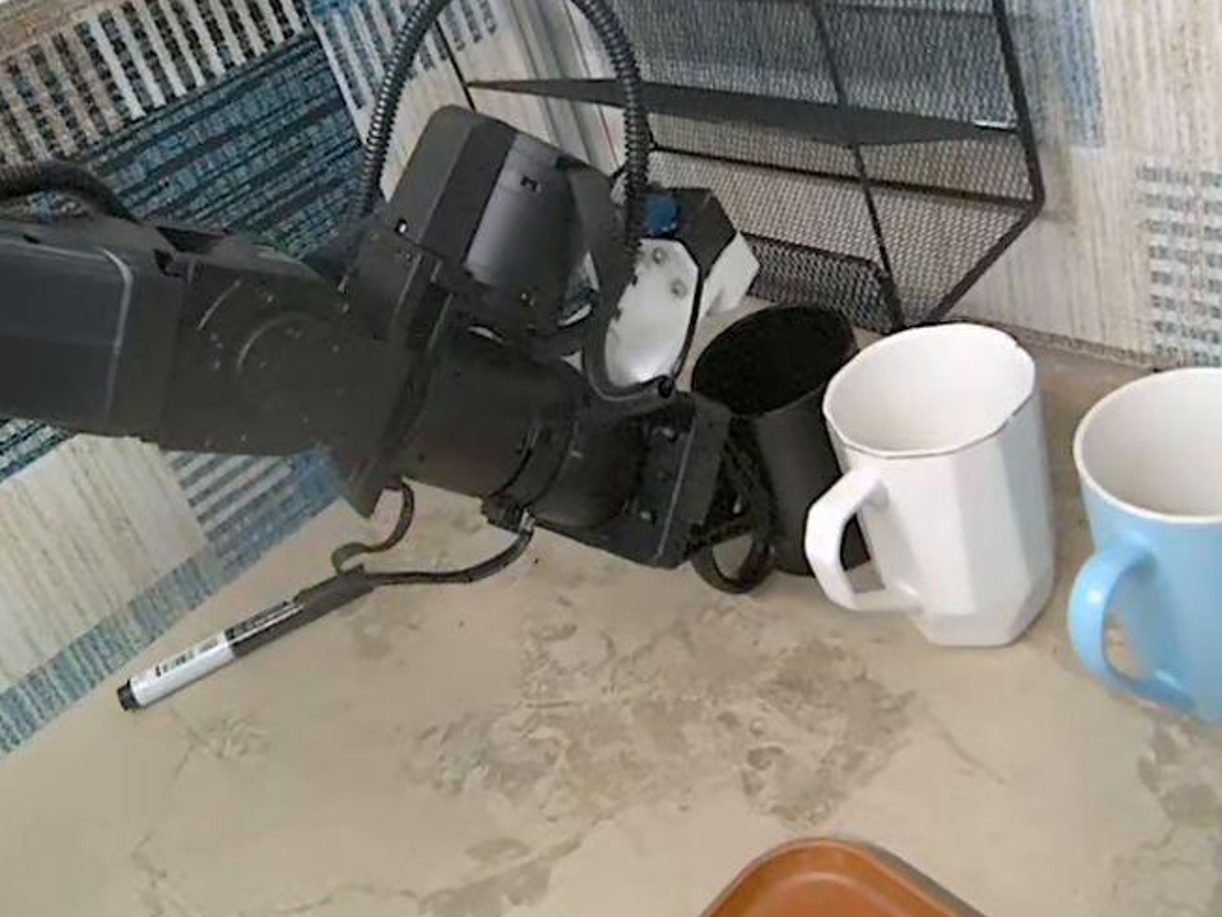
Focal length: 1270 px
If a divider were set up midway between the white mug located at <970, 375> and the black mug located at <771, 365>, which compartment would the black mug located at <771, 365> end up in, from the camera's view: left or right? left
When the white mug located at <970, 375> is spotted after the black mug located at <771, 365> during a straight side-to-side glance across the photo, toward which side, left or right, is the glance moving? right
